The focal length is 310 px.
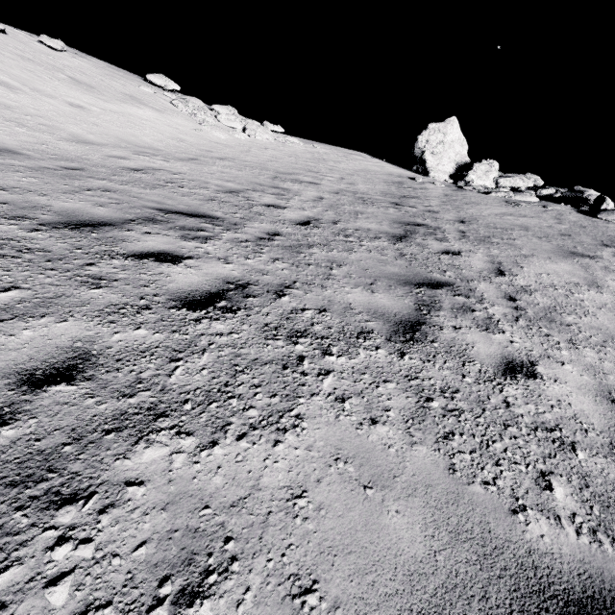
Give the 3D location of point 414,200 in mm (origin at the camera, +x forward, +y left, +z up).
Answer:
(11578, -4034, 4034)

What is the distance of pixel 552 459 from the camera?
86.4 inches

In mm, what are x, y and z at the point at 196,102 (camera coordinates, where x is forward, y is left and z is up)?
(15195, 5485, 10138)

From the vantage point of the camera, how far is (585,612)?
139 cm

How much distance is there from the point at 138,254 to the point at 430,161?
1690 centimetres

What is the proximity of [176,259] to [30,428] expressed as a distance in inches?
94.8

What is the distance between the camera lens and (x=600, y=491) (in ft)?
6.67

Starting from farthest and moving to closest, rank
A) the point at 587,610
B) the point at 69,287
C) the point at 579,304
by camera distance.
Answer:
the point at 579,304 → the point at 69,287 → the point at 587,610

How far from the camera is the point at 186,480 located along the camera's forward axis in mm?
1503

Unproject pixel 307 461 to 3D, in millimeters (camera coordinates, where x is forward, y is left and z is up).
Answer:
(1742, 3, -874)

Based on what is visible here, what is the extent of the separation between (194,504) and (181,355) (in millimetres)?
1111

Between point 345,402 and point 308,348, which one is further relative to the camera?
point 308,348

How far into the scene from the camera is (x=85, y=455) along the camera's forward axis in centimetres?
150

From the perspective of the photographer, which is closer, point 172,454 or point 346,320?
point 172,454

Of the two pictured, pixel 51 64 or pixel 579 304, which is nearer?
pixel 579 304

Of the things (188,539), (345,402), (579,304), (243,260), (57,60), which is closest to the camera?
(188,539)

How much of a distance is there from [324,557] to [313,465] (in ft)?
1.44

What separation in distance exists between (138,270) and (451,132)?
19.0m

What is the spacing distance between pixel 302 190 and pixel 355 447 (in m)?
8.64

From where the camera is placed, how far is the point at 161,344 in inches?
91.7

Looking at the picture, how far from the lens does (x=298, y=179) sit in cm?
1071

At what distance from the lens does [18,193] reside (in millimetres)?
4129

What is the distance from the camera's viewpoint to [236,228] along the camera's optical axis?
525 centimetres
